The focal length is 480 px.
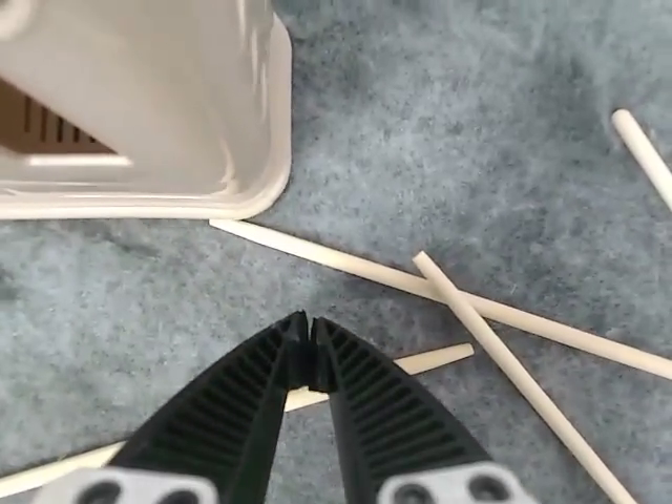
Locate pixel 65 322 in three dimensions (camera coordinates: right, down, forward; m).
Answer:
(-0.081, 0.024, 0.147)

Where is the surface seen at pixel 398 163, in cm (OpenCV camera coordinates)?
(2.2, -2.6, 15.3)

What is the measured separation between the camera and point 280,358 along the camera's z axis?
109 millimetres

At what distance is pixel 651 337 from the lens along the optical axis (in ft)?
0.487

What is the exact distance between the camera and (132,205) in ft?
0.475

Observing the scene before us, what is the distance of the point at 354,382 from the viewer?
102 millimetres

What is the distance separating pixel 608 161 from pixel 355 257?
0.285 feet

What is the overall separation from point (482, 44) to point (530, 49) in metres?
0.016

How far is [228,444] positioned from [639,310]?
13.2cm

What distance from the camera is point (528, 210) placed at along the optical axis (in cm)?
15.2

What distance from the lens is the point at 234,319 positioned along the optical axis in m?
0.147

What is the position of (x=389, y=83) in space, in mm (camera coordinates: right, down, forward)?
(19, -53, 155)

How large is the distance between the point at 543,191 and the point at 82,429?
0.525 ft

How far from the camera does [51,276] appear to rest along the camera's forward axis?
0.148 meters

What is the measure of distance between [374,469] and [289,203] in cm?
8.9

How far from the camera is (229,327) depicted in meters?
0.147

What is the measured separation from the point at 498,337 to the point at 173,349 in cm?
10.0

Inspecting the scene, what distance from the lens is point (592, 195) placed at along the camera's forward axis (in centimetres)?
15.2
